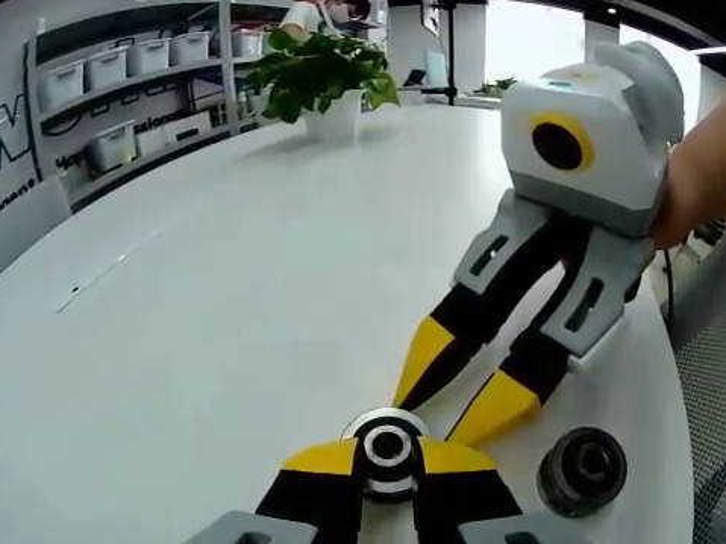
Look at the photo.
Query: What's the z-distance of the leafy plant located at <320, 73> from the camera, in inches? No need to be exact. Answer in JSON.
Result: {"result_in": 24}
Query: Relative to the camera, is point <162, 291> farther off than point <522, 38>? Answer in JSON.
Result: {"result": false}
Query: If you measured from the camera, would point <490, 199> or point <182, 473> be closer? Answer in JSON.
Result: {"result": "point <182, 473>"}
